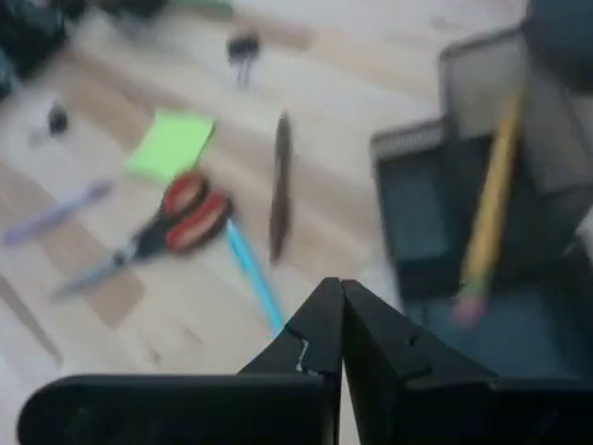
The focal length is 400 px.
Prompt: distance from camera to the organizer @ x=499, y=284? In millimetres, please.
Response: about 254 mm

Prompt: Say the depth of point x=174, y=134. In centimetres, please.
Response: about 41.6 cm

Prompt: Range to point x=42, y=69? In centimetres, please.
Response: about 55.8 cm

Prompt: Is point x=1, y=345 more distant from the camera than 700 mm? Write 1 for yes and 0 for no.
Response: 0

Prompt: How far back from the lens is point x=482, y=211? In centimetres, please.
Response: about 17.2 cm

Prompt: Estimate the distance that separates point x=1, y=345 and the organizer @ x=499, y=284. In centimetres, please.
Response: about 43.5 cm

